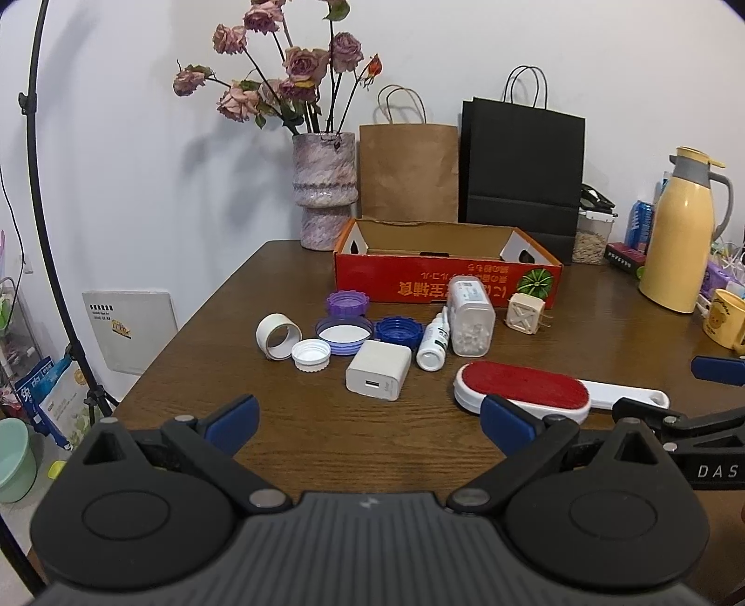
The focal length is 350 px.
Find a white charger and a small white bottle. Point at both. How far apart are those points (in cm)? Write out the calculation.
White charger: at (377, 376), depth ≈ 30.5 cm
Small white bottle: at (432, 342), depth ≈ 34.7 cm
Gap in the image plane ≈ 6.2 cm
Depth gap = 34.7 − 30.5 = 4.2 cm
Total distance = √(gap in the image plane² + depth gap²) = √(6.2² + 4.2²) = 7.5 cm
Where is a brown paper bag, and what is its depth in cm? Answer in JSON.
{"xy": [408, 170], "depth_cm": 66.0}
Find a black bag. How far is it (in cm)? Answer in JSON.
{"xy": [523, 174], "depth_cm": 60.4}
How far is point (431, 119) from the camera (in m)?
0.666
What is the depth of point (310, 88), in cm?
48.0
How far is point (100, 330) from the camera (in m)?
0.962
